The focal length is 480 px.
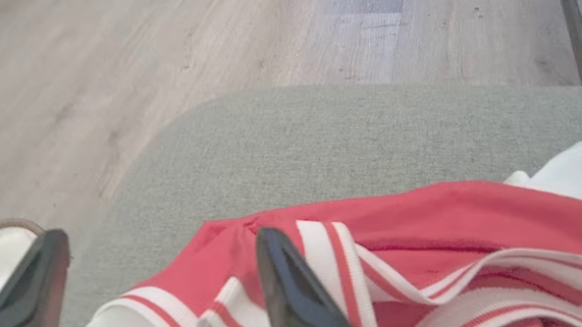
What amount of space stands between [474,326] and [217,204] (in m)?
0.158

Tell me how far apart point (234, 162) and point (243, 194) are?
0.110 ft

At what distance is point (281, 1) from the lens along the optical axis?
1246mm

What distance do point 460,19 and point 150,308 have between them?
108.3cm

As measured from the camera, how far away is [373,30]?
3.643ft

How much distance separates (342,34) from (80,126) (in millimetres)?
590

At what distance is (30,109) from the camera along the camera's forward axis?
1.012 metres

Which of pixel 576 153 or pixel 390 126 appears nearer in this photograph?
pixel 576 153

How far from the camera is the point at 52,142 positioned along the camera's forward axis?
92.5 cm

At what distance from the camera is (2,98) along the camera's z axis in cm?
105.7

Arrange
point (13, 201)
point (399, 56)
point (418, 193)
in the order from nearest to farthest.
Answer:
point (418, 193)
point (13, 201)
point (399, 56)

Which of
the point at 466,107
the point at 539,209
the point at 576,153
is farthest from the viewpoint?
the point at 466,107

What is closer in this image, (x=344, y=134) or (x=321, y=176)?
(x=321, y=176)

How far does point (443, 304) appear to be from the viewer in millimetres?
178

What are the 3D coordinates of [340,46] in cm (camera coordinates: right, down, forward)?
(9.4, -24.1, 107.7)

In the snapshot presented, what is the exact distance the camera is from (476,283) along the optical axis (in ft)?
0.609

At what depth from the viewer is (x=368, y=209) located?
0.240 m

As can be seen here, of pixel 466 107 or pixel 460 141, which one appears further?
pixel 466 107

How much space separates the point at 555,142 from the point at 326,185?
12.2 cm

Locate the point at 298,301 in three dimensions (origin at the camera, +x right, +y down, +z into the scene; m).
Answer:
(0.001, 0.025, 0.087)

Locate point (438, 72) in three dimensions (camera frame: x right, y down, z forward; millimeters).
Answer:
(257, -164, 986)

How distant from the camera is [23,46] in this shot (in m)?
1.225

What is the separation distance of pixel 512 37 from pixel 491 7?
11.8 centimetres
